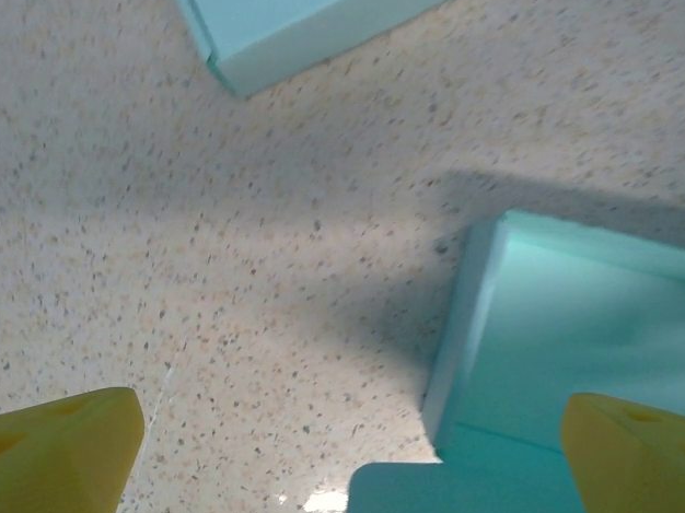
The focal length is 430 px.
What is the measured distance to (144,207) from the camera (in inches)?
8.99

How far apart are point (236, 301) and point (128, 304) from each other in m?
0.059

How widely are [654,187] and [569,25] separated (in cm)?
9.3

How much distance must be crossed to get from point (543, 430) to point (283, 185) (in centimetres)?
18.0

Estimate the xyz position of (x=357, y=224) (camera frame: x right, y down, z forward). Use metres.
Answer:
(0.008, -0.016, 0.220)

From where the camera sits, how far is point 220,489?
221 millimetres

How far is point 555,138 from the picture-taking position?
21.5 cm

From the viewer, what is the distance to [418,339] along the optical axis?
0.709 ft

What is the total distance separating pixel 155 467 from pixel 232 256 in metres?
0.119

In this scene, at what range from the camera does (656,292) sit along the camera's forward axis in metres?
0.209

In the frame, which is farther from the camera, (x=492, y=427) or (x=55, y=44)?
(x=55, y=44)

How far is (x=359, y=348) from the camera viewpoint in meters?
0.218

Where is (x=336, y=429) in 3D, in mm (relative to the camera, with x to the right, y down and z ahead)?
(-3, 88, 218)

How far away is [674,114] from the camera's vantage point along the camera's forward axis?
211 millimetres

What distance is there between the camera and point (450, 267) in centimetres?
21.6

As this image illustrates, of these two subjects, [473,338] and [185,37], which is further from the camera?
[185,37]

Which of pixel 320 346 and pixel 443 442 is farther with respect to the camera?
pixel 320 346

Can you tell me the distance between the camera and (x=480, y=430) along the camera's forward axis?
0.696ft

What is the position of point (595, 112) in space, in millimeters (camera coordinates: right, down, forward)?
(129, -73, 214)

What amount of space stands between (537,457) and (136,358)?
211mm

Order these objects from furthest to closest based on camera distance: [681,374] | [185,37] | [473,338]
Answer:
[185,37], [681,374], [473,338]

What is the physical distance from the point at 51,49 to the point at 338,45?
16.1 centimetres

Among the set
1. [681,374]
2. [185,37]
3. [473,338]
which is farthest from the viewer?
[185,37]
